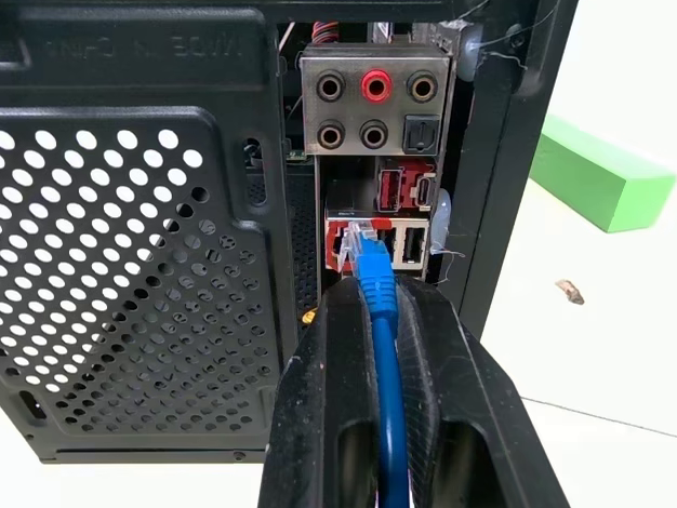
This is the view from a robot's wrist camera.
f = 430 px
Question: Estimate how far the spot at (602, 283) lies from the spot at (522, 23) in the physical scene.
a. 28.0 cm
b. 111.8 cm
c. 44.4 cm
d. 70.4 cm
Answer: a

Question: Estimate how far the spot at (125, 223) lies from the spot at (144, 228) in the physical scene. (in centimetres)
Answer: 0.5 cm.

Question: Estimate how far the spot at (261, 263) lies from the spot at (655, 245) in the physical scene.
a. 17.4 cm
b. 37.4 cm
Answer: b

